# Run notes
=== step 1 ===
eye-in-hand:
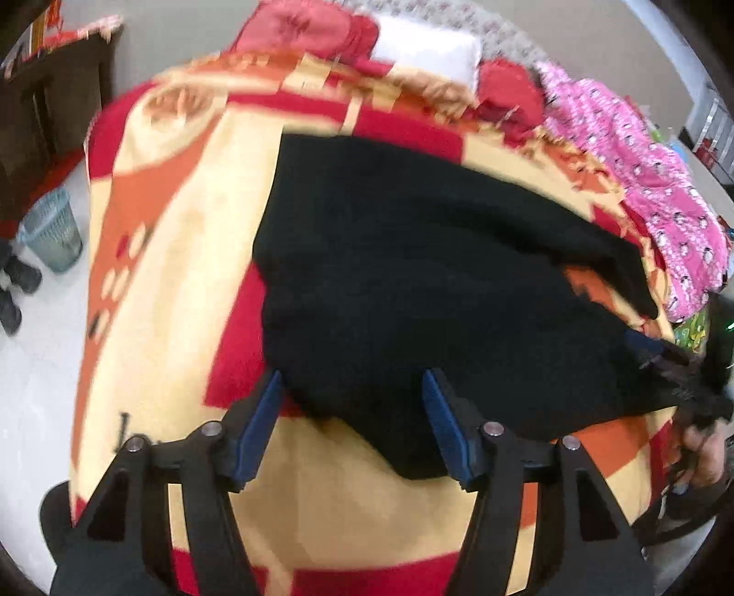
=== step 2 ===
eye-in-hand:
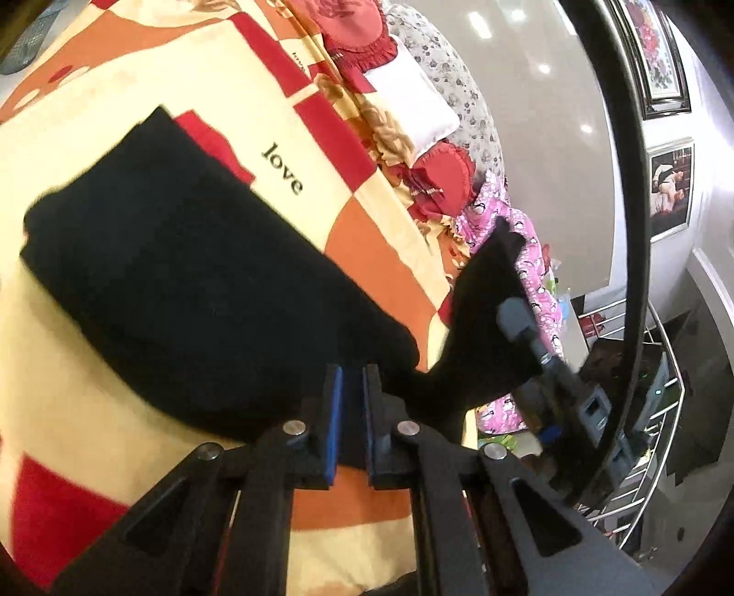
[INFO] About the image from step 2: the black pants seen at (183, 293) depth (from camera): 0.106 m
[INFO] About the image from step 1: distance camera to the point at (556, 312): 0.184 m
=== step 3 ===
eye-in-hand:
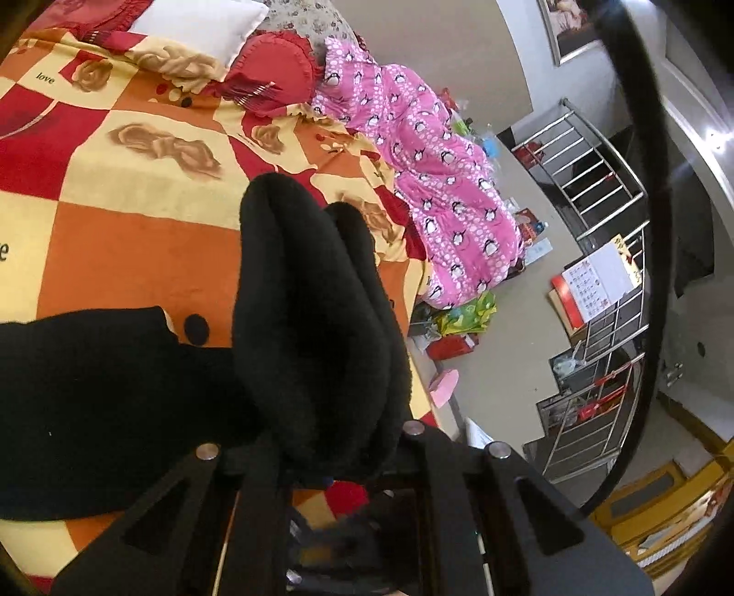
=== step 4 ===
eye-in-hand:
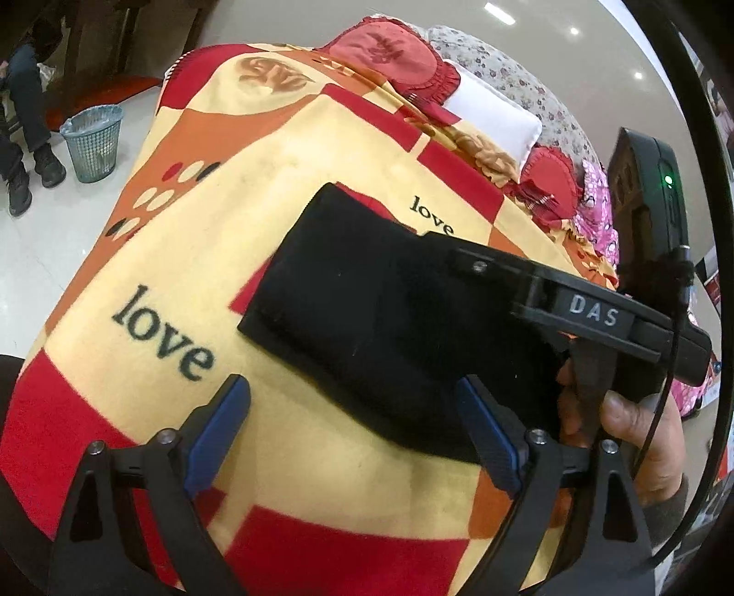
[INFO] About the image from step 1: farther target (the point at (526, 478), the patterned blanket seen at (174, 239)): the patterned blanket seen at (174, 239)
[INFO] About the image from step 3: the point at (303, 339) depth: 0.081 m
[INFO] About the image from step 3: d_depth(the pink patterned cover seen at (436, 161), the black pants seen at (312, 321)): 0.831 m
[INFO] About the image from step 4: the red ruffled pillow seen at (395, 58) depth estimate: 0.599 m
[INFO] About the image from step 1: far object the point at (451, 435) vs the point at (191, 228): the point at (191, 228)
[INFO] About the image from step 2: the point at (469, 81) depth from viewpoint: 0.721 m
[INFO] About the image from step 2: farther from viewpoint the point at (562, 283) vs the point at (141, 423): the point at (562, 283)
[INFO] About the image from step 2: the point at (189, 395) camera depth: 0.102 m
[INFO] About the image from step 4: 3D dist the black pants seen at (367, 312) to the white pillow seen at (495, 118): 0.859 m
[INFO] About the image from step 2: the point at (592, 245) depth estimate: 1.410 m
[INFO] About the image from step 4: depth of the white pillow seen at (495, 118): 0.638 m
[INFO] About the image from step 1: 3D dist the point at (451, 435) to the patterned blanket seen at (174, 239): 0.192 m
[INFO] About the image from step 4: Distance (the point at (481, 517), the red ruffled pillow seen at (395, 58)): 0.973 m
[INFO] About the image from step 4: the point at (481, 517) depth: 0.125 m
